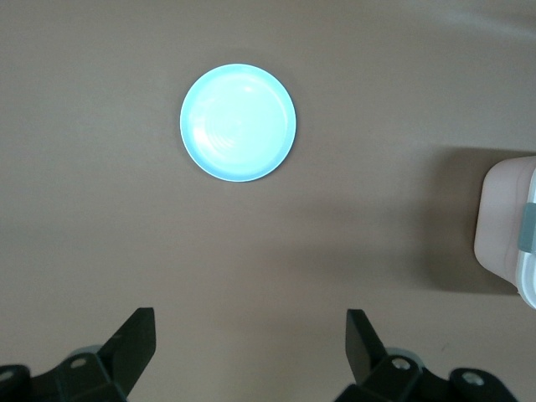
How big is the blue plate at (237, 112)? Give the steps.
Real size ≈ 18.5 cm
Edge pixels: (196, 81), (279, 164)
Apparent size = √((279 − 196)² + (164 − 81)²) = 117 px
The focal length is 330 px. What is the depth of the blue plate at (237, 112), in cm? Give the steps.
Distance from the camera = focal length × real size / apparent size = 330 × 18.5 / 117 = 52.2 cm
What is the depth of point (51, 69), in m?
0.52
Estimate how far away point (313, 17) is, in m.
0.52
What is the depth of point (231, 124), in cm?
53.2
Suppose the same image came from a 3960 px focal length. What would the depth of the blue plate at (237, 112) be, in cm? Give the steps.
Distance from the camera = focal length × real size / apparent size = 3960 × 18.5 / 117 = 626.2 cm
